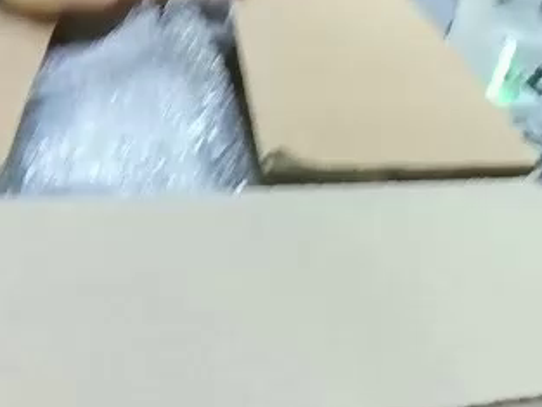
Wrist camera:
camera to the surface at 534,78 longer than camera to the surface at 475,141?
Yes
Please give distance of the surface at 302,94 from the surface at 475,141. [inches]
3.2
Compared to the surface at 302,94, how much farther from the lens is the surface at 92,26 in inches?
2.5
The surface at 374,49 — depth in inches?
13.1
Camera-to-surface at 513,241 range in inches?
7.8
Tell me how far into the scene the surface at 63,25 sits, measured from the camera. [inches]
13.8
